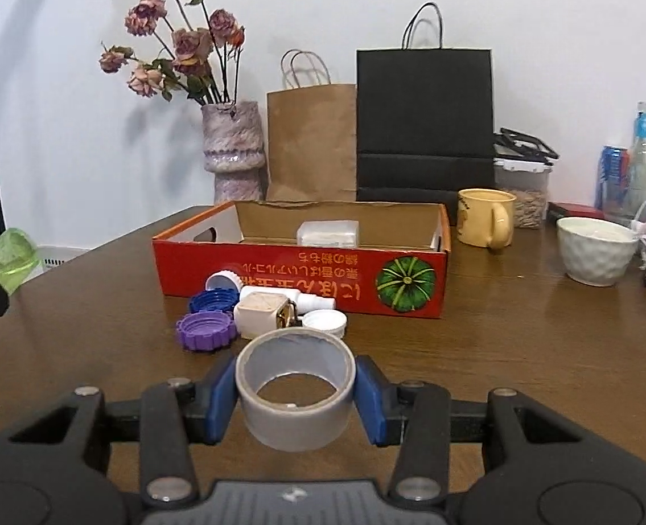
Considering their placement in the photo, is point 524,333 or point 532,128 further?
point 532,128

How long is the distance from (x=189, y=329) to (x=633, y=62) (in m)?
0.933

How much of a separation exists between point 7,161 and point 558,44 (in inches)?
69.31

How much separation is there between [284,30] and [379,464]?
0.877 m

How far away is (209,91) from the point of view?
0.818m

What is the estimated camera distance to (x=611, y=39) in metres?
0.624

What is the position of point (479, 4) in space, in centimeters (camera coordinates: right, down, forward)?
(32.3, -51.5, 69.6)

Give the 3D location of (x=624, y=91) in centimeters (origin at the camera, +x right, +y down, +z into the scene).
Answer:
(62.5, -34.7, 65.3)

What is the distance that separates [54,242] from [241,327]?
125.7cm

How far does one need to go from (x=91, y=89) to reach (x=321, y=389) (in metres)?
1.155

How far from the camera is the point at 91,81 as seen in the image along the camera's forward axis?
1.025 m

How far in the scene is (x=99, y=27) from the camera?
3.143 ft

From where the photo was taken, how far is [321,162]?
0.834 meters

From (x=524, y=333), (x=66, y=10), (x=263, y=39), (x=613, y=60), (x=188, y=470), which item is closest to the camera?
(x=188, y=470)

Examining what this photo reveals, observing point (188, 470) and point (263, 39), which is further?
point (263, 39)

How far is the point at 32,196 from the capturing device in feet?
4.104

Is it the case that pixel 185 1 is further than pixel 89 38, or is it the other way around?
pixel 89 38

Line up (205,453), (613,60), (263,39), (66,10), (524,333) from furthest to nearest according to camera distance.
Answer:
(66,10) → (263,39) → (613,60) → (524,333) → (205,453)

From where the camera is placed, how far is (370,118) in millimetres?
747

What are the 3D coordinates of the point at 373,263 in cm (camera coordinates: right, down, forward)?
(4.8, 0.1, 40.8)

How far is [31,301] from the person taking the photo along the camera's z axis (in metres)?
0.477

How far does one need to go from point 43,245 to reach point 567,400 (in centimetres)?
159.8

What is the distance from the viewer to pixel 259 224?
672 millimetres
